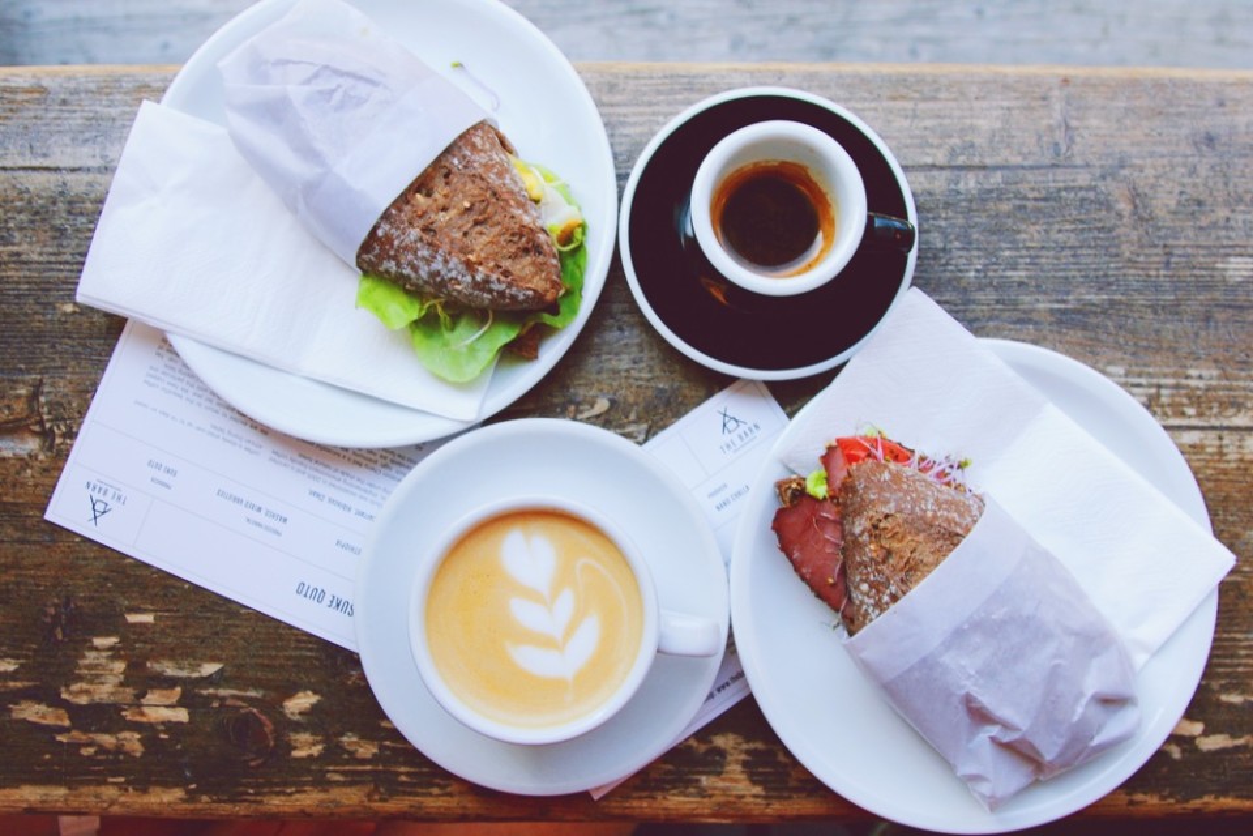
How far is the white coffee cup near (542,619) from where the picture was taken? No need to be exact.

519 millimeters

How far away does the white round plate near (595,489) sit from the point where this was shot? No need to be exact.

550 millimeters

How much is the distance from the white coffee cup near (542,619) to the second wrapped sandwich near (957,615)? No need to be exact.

162 millimeters

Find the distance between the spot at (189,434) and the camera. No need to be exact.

581 millimeters

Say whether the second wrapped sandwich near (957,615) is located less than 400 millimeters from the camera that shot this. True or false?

false

